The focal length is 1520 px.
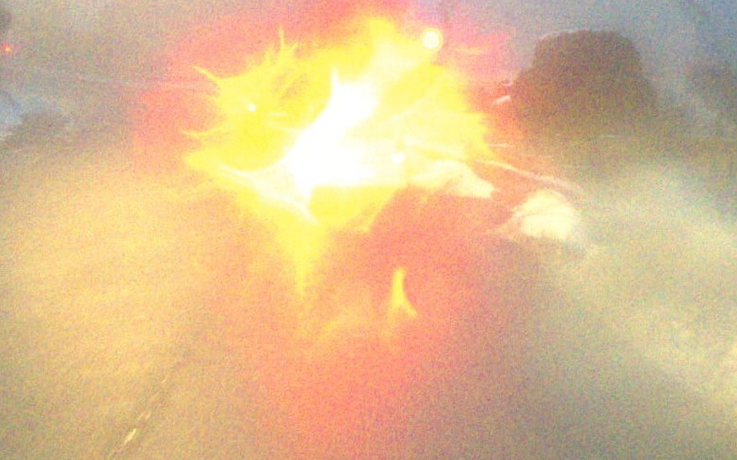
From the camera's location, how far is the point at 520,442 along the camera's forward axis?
7140mm

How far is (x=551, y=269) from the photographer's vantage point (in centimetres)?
1412

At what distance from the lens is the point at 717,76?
148ft

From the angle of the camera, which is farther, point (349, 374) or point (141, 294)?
point (141, 294)

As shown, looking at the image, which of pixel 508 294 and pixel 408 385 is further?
pixel 508 294

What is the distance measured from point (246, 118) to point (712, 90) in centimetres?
1570

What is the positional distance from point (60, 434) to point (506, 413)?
6.99ft

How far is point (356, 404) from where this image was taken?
783cm

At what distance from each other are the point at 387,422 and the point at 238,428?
0.76 metres

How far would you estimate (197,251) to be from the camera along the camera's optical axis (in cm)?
1513

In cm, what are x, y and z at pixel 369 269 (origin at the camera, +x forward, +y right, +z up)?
(1375, 1, -34)

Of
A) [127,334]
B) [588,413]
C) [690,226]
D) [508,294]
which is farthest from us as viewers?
[690,226]

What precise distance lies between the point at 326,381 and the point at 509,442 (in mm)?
1398

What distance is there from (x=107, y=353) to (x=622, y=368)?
303 centimetres

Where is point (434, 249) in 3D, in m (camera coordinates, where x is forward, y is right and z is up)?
(15.67, 0.68, -0.19)

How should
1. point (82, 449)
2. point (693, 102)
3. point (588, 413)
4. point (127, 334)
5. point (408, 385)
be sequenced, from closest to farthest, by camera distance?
point (82, 449) → point (588, 413) → point (408, 385) → point (127, 334) → point (693, 102)

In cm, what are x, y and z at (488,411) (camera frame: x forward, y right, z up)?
(772, 60, -87)

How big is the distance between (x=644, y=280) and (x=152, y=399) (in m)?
5.19

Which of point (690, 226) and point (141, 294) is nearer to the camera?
point (141, 294)

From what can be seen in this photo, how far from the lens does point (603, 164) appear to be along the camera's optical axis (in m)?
22.7

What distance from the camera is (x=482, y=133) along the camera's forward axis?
3447 centimetres

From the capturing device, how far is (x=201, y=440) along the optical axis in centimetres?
711

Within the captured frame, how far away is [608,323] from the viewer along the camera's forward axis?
10.8 meters
